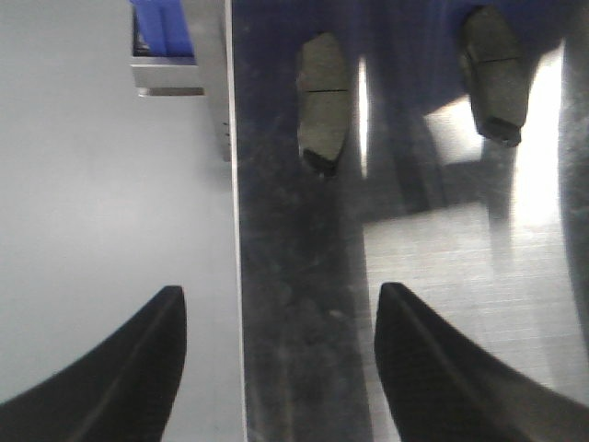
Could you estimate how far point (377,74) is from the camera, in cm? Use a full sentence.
Looking through the camera, point (377,74) is about 32.6 cm away.
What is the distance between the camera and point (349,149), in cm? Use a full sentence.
Along the camera's viewing axis, point (349,149) is 30.7 cm out.
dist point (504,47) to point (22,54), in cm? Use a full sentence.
The straight-line distance between point (504,47) and point (22,54) is 131.3 cm.
